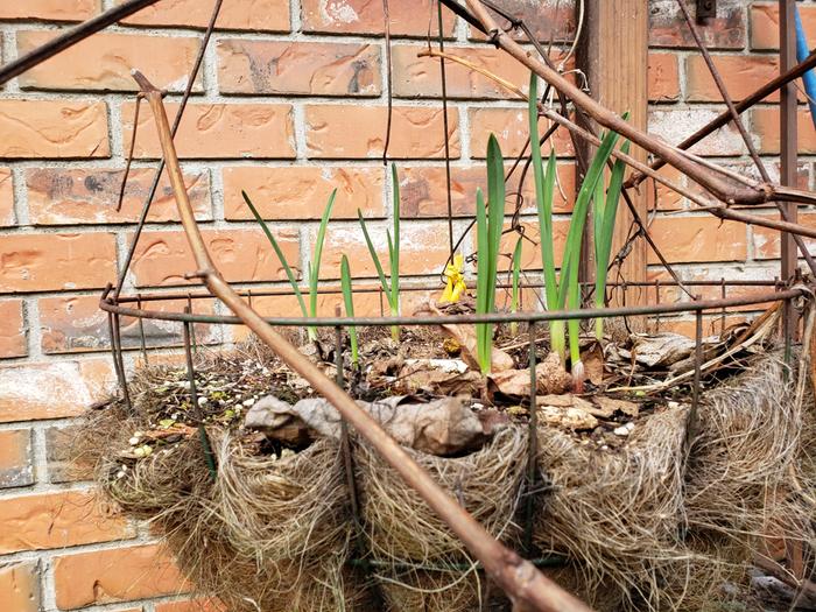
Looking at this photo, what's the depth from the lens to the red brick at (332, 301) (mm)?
Close to 1020mm.

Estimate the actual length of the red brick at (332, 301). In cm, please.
20.5cm, roughly.

